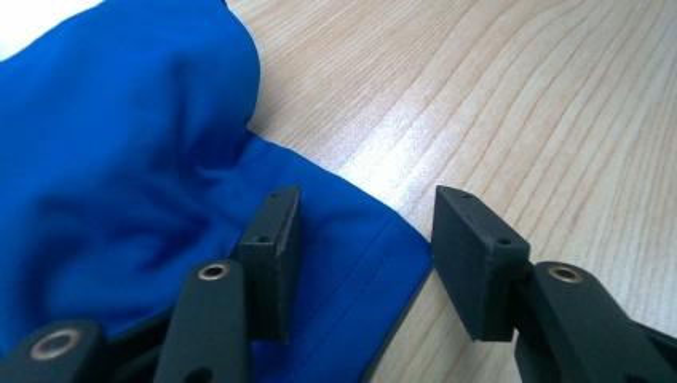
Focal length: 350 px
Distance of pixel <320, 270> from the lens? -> 90 millimetres.
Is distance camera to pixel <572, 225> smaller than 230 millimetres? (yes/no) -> Yes.
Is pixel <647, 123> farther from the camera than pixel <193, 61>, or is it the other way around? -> Pixel <647, 123>.
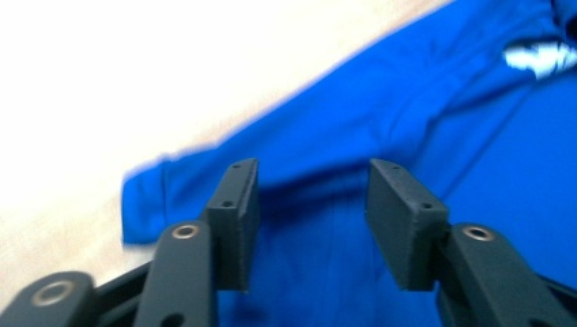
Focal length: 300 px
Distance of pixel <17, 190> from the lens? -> 145 millimetres.
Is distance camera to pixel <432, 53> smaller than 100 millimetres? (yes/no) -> No.
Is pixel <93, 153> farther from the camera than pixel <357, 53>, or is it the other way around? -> Pixel <357, 53>.
